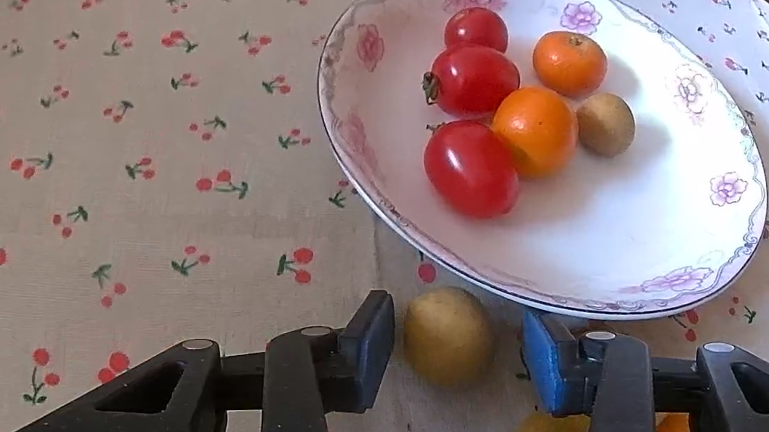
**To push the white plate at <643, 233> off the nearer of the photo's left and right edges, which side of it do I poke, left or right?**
left

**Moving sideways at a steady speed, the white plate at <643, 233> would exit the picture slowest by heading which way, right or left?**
left

